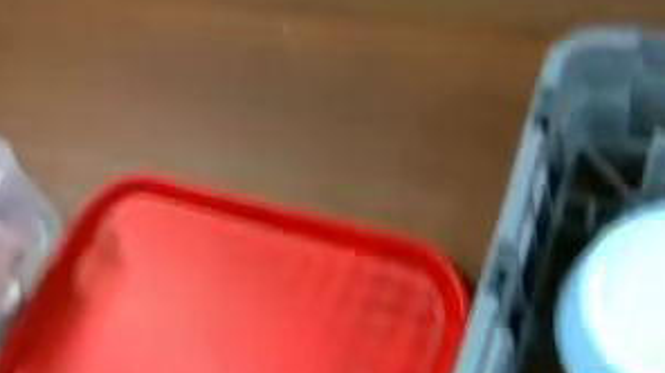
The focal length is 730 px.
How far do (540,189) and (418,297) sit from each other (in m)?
0.104

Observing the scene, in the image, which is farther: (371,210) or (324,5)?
(324,5)

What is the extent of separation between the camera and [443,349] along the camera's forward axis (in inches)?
17.52

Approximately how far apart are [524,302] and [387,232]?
0.109 meters

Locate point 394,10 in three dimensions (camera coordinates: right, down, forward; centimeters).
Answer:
(4.6, -13.8, 58.1)

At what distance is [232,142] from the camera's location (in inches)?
22.37

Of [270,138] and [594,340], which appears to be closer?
[594,340]

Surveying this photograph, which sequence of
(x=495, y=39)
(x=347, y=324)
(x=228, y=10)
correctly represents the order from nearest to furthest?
1. (x=347, y=324)
2. (x=495, y=39)
3. (x=228, y=10)

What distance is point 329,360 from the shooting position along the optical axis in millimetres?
460

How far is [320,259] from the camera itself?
495mm

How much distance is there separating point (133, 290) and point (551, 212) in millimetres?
283

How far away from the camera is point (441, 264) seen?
18.27 inches

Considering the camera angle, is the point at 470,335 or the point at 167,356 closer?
the point at 470,335

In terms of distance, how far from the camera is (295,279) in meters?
0.493

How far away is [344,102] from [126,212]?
189 millimetres

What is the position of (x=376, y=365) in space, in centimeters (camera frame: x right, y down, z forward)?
(2.4, 10.6, 45.2)

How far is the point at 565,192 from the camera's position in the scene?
1.524 feet

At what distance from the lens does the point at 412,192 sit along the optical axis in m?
0.509

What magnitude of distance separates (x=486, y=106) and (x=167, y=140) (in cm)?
24.7

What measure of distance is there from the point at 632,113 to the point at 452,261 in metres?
0.133

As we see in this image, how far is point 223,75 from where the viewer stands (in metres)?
0.608

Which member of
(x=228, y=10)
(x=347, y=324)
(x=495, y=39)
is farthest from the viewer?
(x=228, y=10)

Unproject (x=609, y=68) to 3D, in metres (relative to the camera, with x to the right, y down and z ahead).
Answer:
(0.149, -0.065, 0.427)
